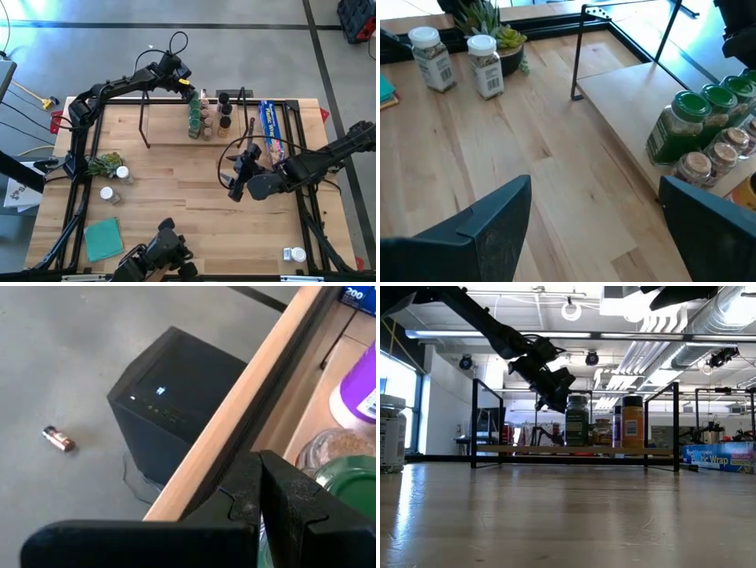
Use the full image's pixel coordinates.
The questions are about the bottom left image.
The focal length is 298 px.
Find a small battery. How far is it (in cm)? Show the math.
Position in the image: (58, 438)
Opposite edges: (45, 428), (72, 449)
Size in the image = sqrt((72 - 45)^2 + (449 - 428)^2) = 34 px
Real size ≈ 10.8 cm
Distance = focal length * real size / size in the image = 298 * 10.8 / 34 = 94.7 cm
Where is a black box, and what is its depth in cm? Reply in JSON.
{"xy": [174, 394], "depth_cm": 54.5}
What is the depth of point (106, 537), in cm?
3.5
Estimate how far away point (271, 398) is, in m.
0.249
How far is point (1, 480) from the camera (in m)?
0.879
